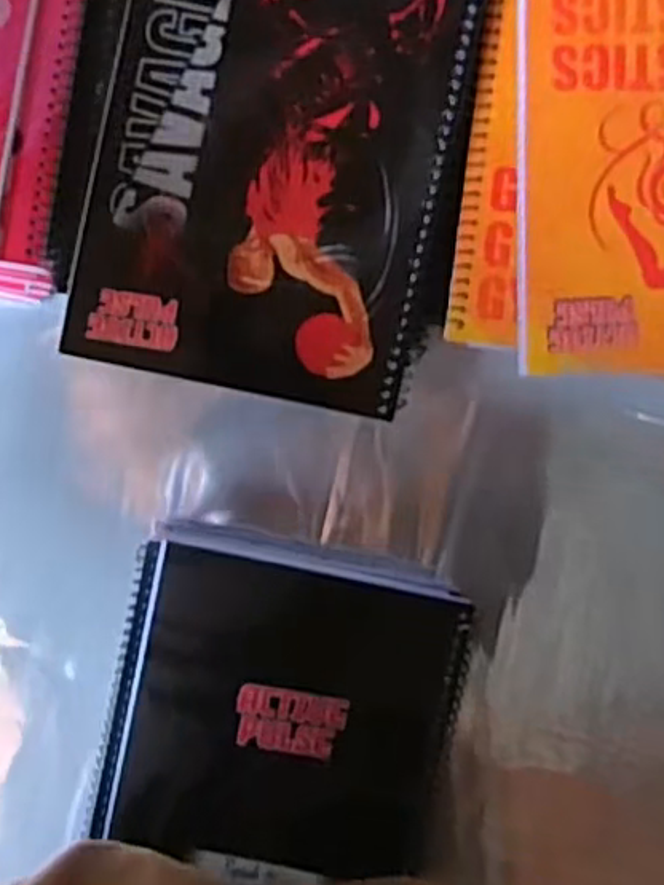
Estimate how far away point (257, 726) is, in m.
0.434
